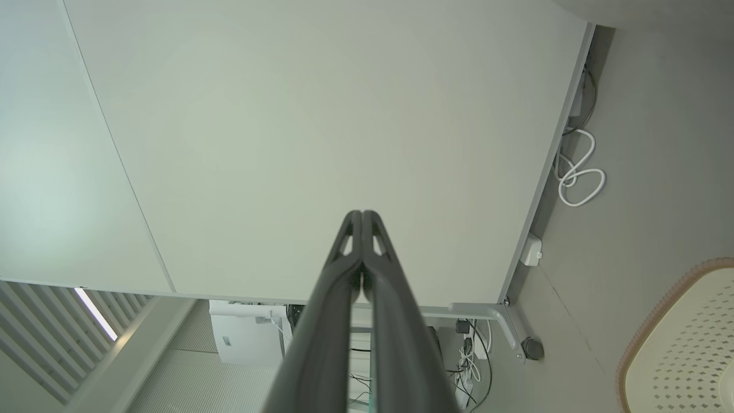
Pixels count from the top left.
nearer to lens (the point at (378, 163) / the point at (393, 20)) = The point at (393, 20).
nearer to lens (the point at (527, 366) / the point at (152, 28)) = The point at (152, 28).
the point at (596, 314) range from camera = 62.0 centimeters.
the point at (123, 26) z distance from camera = 58.5 centimeters.
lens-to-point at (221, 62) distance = 62.3 centimeters.
